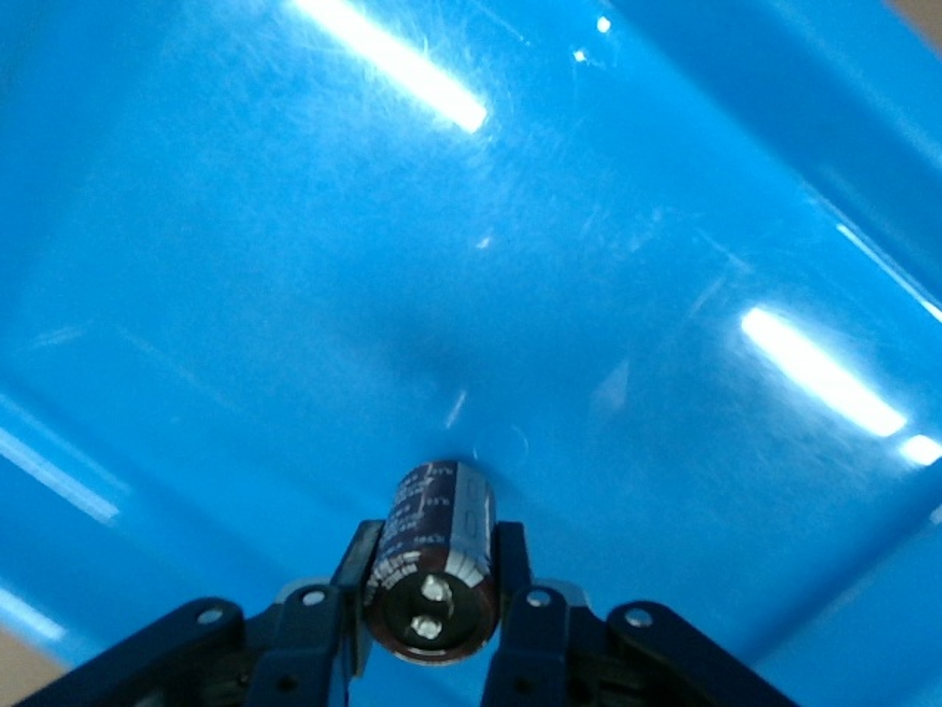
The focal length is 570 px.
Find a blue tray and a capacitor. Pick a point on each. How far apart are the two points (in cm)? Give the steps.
Blue tray: pixel (623, 265), depth: about 15.7 cm
Capacitor: pixel (430, 597), depth: about 12.4 cm
Offset across the image: about 9.2 cm
Depth offset = 15.7 - 12.4 = 3.3 cm
Distance = sqrt(offset across the image^2 + depth offset^2) = sqrt(9.2^2 + 3.3^2) = 9.8 cm
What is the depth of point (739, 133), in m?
0.146
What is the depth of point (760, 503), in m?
0.173
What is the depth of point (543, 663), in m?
0.090
